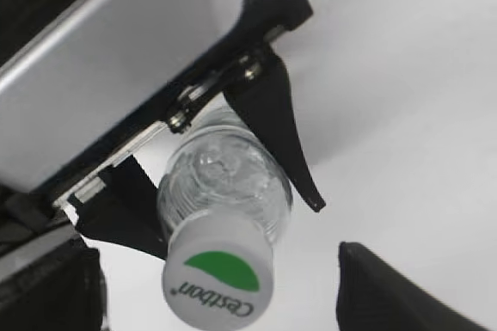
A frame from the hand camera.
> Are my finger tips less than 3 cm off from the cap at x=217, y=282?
yes
